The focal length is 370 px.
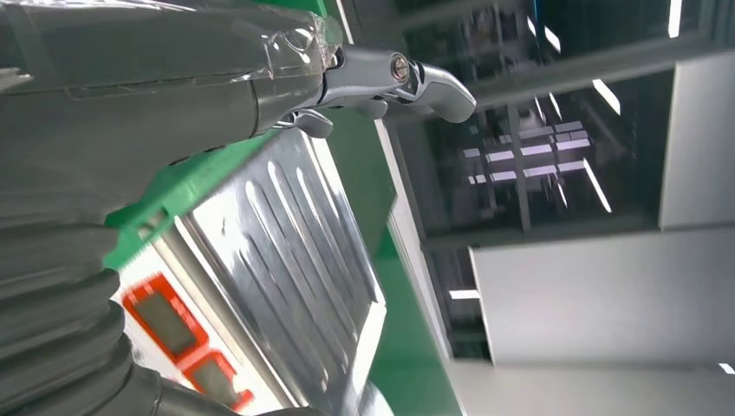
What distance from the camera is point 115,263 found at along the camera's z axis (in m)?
0.172
